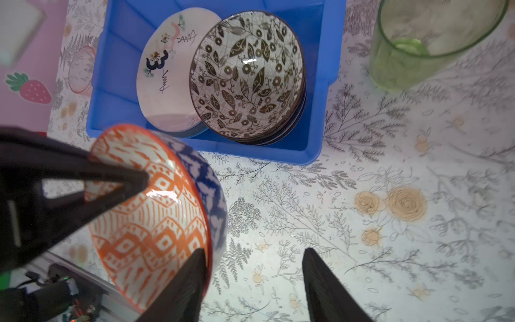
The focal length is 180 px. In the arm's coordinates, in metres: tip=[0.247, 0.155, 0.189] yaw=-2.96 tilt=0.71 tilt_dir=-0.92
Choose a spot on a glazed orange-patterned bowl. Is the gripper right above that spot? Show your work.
Glazed orange-patterned bowl: pixel (155, 231)
Where the gripper would land: (297, 213)
Error right in the picture ≈ -0.104 m
Error up in the picture ≈ 0.000 m
Picture right, in the arm's axes = (cos(yaw), sin(yaw)) = (cos(-2.96), sin(-2.96)) = (-0.984, -0.181)
Picture up, in the arm's axes = (-sin(yaw), cos(yaw)) = (0.181, -0.984)
Move = error right × picture right + error up × picture up = -0.104 × (-0.984, -0.181) + 0.000 × (0.181, -0.984) = (0.102, 0.019) m
Goal = tip + move = (0.247, 0.155) + (0.102, 0.019) = (0.349, 0.174) m
Distance to move = √(0.102² + 0.019²) = 0.104 m
Lined up (within 0.02 m)? 0.104 ≥ 0.02, so no
